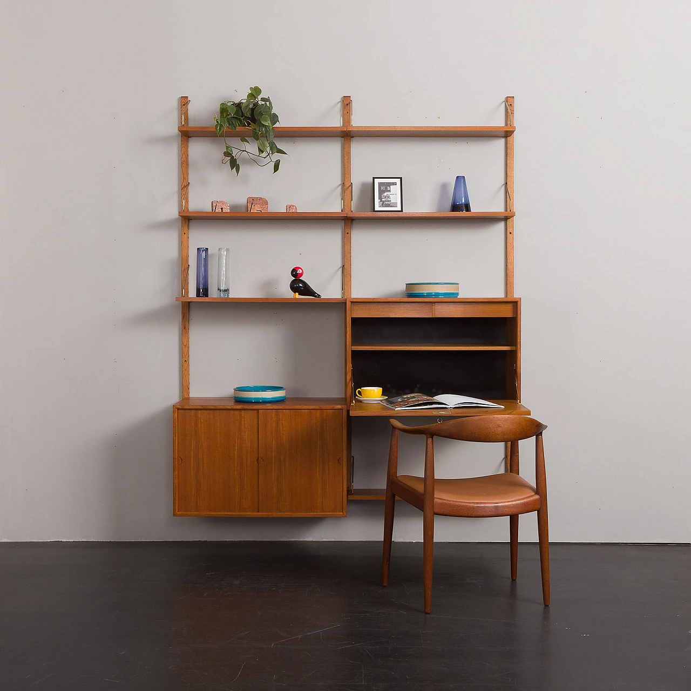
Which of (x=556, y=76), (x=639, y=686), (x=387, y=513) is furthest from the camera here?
(x=556, y=76)

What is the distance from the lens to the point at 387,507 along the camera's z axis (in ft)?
9.97

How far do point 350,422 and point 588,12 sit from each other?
2.67 meters

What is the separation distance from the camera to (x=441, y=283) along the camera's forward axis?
3572 mm

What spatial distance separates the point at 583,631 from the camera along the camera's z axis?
2543 millimetres

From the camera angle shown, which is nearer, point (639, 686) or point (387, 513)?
point (639, 686)

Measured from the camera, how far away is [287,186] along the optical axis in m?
3.70

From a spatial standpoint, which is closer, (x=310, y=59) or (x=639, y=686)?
(x=639, y=686)

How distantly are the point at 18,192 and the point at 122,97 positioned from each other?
812mm

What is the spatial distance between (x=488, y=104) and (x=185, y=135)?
1.72m

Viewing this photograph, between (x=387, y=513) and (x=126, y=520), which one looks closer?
(x=387, y=513)

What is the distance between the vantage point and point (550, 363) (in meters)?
3.72

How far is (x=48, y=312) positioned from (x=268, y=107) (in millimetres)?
1719

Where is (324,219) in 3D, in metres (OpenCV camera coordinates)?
(-0.12, -0.72, 3.71)

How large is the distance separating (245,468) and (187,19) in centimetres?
253

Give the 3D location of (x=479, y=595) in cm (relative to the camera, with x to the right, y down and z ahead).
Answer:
(60, 112, 291)

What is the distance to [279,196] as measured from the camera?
3.70 m

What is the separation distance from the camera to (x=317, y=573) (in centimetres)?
319

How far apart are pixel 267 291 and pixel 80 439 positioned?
4.54 ft

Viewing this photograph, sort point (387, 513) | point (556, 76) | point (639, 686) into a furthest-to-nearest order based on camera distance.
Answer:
1. point (556, 76)
2. point (387, 513)
3. point (639, 686)

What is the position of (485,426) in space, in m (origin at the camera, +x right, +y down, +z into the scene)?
(0.57, 0.33, 2.62)

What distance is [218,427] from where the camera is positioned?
339 centimetres

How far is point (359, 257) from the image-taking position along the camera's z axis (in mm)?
3719
